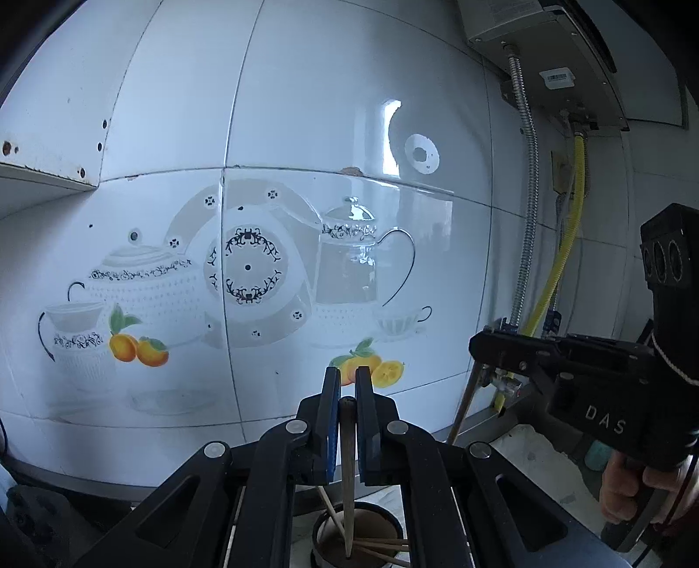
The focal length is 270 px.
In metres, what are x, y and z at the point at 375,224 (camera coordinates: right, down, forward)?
(0.025, -0.078, 0.257)

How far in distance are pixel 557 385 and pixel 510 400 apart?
0.487 m

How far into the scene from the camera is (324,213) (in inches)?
9.22

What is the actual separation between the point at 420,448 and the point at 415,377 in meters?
0.283

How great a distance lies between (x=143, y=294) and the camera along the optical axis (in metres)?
0.183

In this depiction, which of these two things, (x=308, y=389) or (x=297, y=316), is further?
(x=308, y=389)

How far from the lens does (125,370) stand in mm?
187

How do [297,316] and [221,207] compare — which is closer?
[221,207]

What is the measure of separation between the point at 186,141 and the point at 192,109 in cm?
3.2

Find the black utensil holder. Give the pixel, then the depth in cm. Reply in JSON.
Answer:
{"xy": [318, 531], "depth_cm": 22.6}

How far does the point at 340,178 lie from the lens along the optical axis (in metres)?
0.230

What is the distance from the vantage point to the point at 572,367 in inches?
3.53

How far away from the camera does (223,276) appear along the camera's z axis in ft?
0.696

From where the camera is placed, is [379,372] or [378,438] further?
[379,372]

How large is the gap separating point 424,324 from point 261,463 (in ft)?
0.928

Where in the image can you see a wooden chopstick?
[348, 481]

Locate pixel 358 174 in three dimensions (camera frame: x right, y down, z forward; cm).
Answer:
(0.8, -12.3, 23.6)

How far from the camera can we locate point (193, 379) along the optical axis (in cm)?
22.1

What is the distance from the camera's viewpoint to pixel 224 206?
19.6 centimetres
